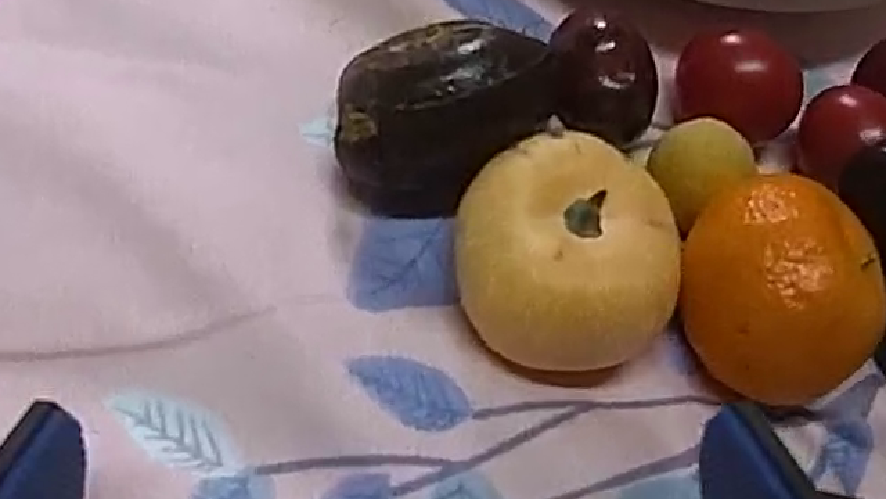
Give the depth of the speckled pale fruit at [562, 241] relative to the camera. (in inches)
6 inches.
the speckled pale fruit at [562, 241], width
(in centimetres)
4 centimetres.
